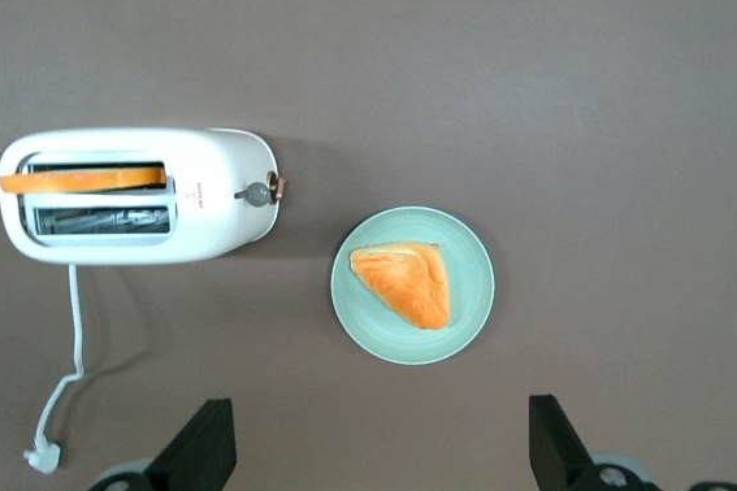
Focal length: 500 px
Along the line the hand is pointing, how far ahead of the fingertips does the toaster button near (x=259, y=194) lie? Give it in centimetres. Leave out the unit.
33.9
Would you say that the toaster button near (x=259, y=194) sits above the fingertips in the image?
yes
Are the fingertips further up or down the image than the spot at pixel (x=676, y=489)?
up
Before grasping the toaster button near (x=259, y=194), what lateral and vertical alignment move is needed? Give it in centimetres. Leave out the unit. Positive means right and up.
(-14.6, 3.6)
